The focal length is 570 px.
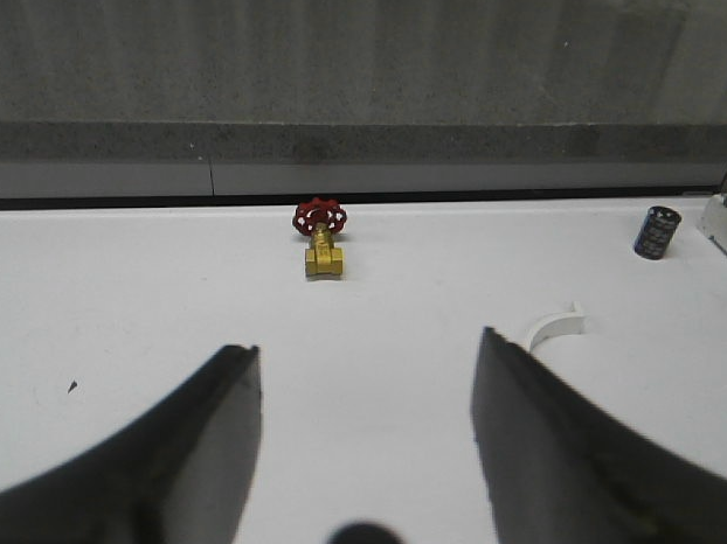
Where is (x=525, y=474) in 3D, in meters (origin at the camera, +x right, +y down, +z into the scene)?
(0.026, 0.033, 0.095)

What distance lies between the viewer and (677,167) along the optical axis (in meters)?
0.640

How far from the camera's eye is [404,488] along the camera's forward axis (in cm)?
37.0

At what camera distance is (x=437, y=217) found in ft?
1.977

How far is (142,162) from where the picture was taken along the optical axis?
0.560 meters

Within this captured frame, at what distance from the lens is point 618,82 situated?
0.622 meters

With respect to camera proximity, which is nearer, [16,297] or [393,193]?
[16,297]

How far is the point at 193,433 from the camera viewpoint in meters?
0.084

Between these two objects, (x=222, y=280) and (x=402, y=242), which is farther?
(x=402, y=242)

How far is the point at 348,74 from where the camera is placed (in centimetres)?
58.1

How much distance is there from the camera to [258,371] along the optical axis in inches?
4.48

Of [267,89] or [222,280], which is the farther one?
[267,89]

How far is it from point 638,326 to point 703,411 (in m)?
0.086

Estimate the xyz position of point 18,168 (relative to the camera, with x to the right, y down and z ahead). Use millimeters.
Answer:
(-329, -99, 550)

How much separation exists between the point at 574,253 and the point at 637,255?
0.061m

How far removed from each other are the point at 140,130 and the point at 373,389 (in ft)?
1.065

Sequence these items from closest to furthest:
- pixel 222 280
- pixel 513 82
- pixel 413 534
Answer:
1. pixel 413 534
2. pixel 222 280
3. pixel 513 82

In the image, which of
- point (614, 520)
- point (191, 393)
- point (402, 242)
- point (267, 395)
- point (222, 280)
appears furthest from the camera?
point (402, 242)

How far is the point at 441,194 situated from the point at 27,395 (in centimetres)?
42.4

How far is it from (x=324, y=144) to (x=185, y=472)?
511mm

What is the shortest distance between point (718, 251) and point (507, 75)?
274 millimetres

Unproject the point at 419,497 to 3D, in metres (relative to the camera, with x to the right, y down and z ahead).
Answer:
(0.035, 0.140, 0.365)

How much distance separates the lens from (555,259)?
55.3 cm
